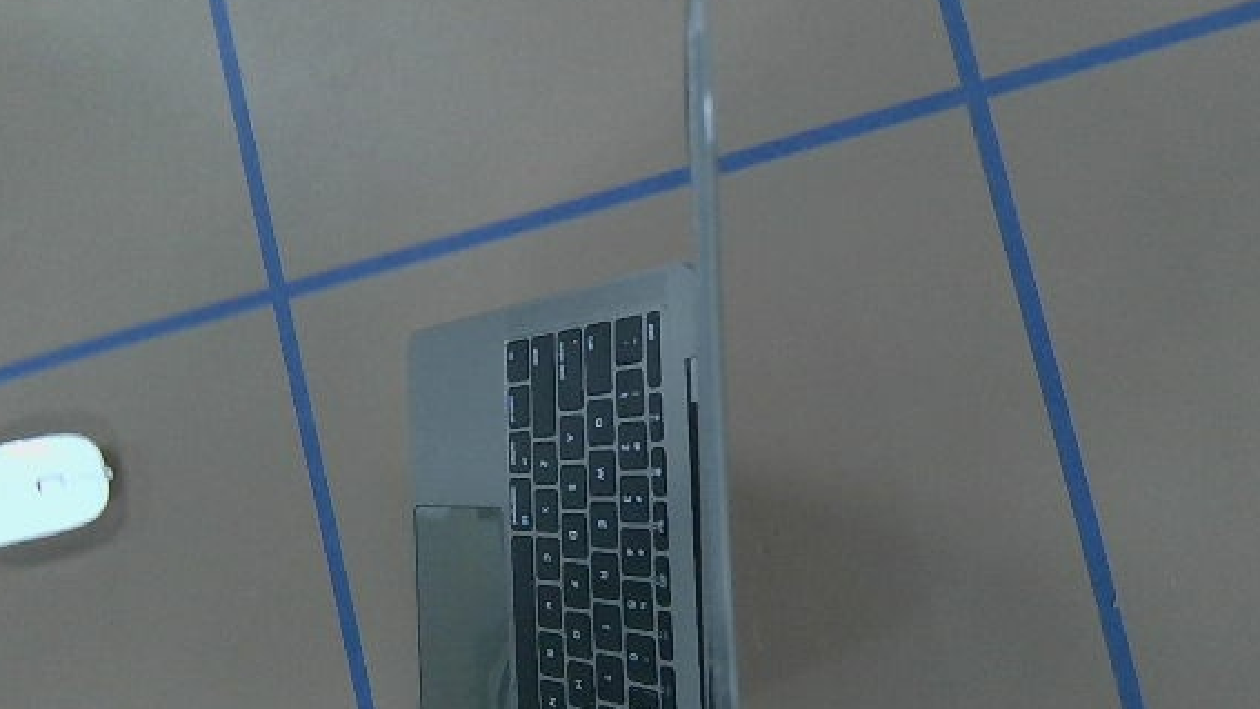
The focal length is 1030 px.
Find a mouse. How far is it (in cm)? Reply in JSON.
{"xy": [38, 485], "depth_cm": 55.7}
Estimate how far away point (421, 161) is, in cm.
54.6
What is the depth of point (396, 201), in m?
0.549
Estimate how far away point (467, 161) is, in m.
0.540
